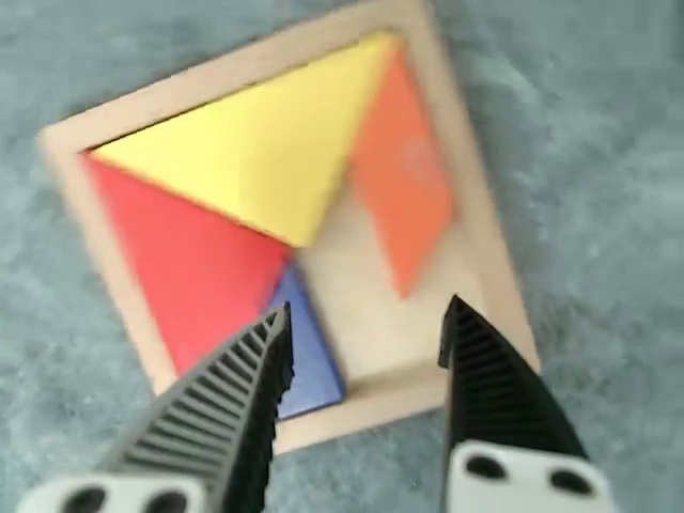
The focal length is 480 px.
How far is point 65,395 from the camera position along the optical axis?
0.549ft

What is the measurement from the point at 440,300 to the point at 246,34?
102 millimetres

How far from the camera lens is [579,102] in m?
0.147

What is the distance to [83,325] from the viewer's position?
0.163 meters

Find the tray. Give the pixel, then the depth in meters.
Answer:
[257,55], 0.141 meters

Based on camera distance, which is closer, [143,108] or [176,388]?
[176,388]

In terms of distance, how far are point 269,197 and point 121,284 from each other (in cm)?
5.4

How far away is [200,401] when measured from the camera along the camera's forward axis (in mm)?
93

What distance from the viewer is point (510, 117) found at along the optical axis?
148 millimetres

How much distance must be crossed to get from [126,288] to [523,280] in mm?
126

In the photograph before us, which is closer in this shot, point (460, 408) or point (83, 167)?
point (460, 408)

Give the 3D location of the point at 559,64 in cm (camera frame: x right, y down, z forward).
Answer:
(6.6, -5.8, 14.5)

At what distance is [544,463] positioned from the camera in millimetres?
75

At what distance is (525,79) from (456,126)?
0.087 feet

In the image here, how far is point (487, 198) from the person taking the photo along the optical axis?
0.147 m

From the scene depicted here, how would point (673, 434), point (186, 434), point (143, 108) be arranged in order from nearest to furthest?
point (186, 434) < point (143, 108) < point (673, 434)

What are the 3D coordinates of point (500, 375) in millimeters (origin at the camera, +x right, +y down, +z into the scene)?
(32, 24, 97)

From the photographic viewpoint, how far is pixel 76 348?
0.540 feet
